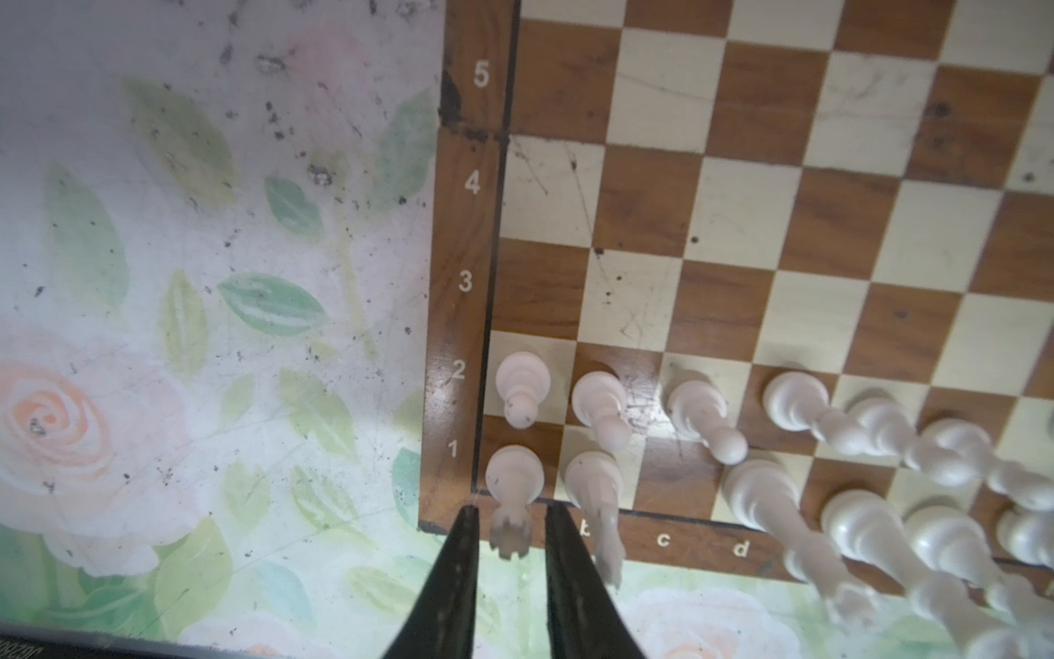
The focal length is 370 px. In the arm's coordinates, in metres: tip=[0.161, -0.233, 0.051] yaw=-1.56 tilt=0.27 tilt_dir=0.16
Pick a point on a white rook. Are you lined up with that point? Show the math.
White rook: at (514, 485)
Going straight down, the gripper lands at: (511, 531)
Gap right in the picture ≈ 0.000 m
Gap up in the picture ≈ 0.004 m
Picture right, in the arm's axes = (cos(yaw), sin(yaw)) = (cos(-1.56), sin(-1.56)) = (0.011, -1.000)
Picture up, in the arm's axes = (-sin(yaw), cos(yaw)) = (1.000, 0.011)
Move = gap right · picture right + gap up · picture up = 0.000 · (0.011, -1.000) + 0.004 · (1.000, 0.011) = (0.004, 0.000) m
New position = tip + move = (0.161, -0.233) + (0.004, 0.000) = (0.165, -0.233) m
Length of the move = √(0.004² + 0.000²) = 0.004 m
Lined up (within 0.02 m)? 0.004 < 0.02, so yes
